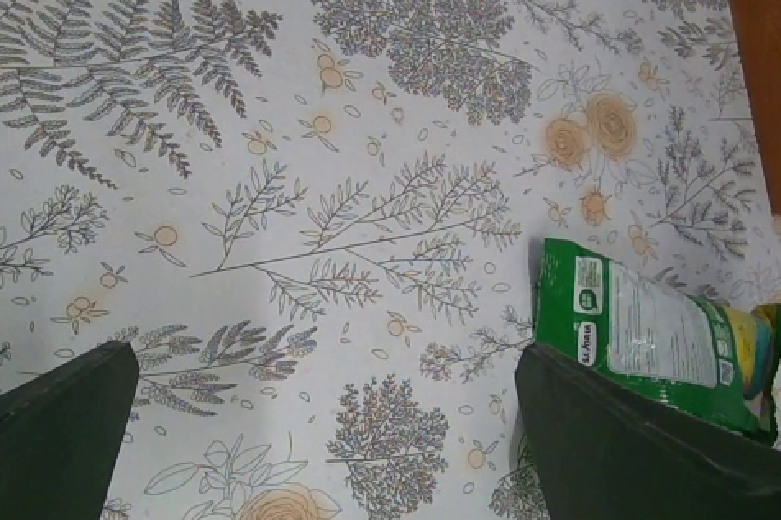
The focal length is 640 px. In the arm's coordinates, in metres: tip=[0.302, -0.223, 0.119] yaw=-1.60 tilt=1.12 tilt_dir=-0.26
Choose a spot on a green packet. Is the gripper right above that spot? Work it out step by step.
Green packet: pixel (694, 355)
Spot straight below the gripper: (203, 373)
Offset right in the image ≈ 0.234 m
Offset up in the image ≈ 0.012 m
Image right, in the arm's axes = (cos(yaw), sin(yaw)) = (cos(-1.60), sin(-1.60)) = (-0.029, -1.000)
Image up, in the arm's axes = (-sin(yaw), cos(yaw)) = (1.000, -0.029)
Move = offset right × image right + offset up × image up = 0.234 × (-0.029, -1.000) + 0.012 × (1.000, -0.029) = (0.005, -0.234) m
Goal = tip + move = (0.302, -0.223) + (0.005, -0.234) = (0.307, -0.457) m
Distance to move = √(0.005² + (-0.234)²) = 0.234 m
Lined up (within 0.02 m)? 0.234 ≥ 0.02, so no
